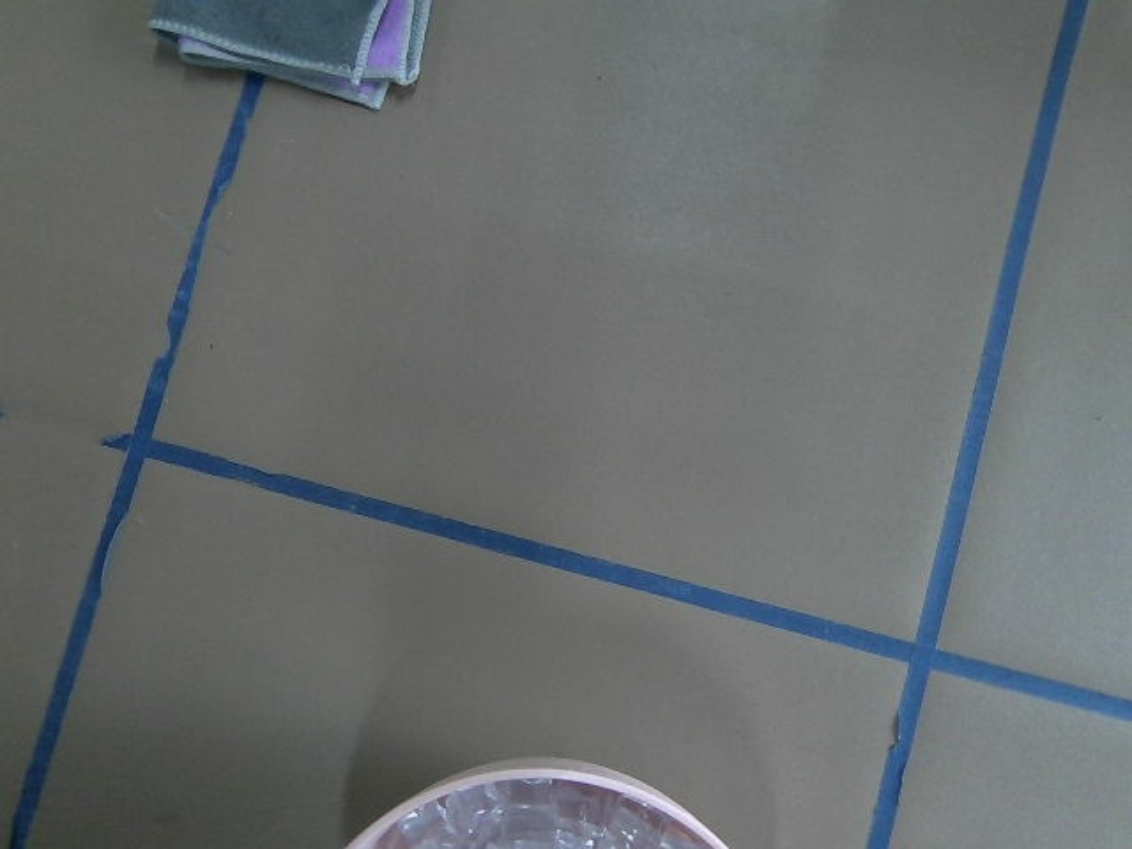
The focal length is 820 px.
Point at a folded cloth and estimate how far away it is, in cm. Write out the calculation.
Position in the image: (292, 36)
Opposite edges: (179, 54), (421, 54)
Apparent size = 421 - 179 = 242 px
Physical size ≈ 12.4 cm
Distance = focal length × physical size / apparent size = 820 × 12.4 / 242 = 42.0 cm
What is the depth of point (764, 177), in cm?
41.8
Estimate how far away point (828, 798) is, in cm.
39.3
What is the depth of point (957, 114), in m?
0.418
